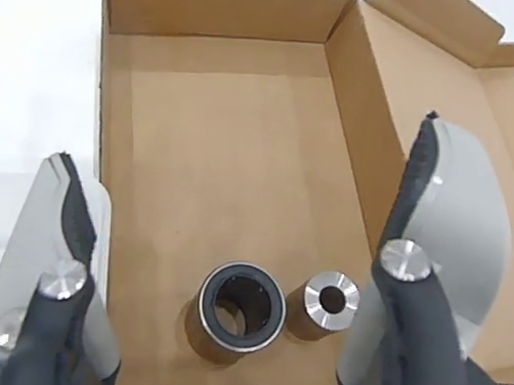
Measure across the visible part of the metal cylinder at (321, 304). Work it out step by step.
Real span ~ 3.7 cm
Endpoints: (312, 276), (330, 333)
Span in the image = sqrt((330 - 312)**2 + (333 - 276)**2) = 60 px
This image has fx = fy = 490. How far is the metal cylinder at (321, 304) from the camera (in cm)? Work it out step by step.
Distance = focal length * real span / span in the image = 490 * 3.7 / 60 = 30.2 cm
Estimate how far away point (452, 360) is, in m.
0.07
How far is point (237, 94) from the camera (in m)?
0.43
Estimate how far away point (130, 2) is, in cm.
40.1
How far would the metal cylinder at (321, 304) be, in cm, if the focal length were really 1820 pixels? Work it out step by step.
Distance = focal length * real span / span in the image = 1820 * 3.7 / 60 = 112.2 cm
